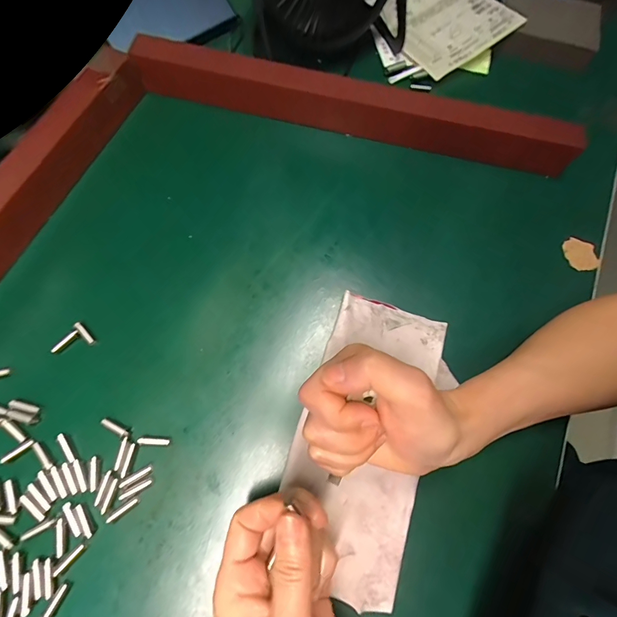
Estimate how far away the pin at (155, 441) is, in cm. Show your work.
Edges: (136, 440), (170, 442)
Physical size ≈ 2.3 cm
Size in pixels = √((170 − 136)² + (442 − 440)²) = 34 px
Focal length ≈ 360 px
Depth = focal length × physical size ÷ size in pixels = 360 × 2.3 ÷ 34 = 24.4 cm
